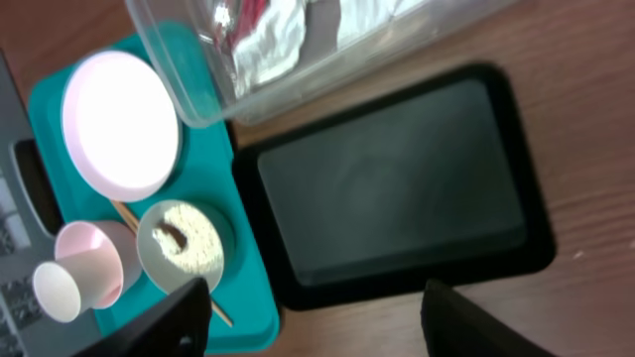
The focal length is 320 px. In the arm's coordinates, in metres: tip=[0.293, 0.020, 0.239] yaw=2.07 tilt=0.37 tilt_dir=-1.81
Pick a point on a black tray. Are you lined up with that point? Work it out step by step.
Black tray: pixel (391, 192)
Where the gripper would land: (384, 169)
Gap right in the image ≈ 0.009 m
Gap up in the image ≈ -0.024 m
Image right, in the arm's axes = (cos(yaw), sin(yaw)) = (cos(2.07), sin(2.07)) = (-0.479, 0.878)
Image up, in the arm's axes = (-sin(yaw), cos(yaw)) = (-0.878, -0.479)
Move = gap right × image right + gap up × image up = 0.009 × (-0.479, 0.878) + (-0.024) × (-0.878, -0.479) = (0.017, 0.019) m
Goal = tip + move = (0.293, 0.020) + (0.017, 0.019) = (0.310, 0.039) m
Length of the move = √(0.017² + 0.019²) = 0.025 m
Lined up (within 0.02 m)? 0.025 ≥ 0.02, so no
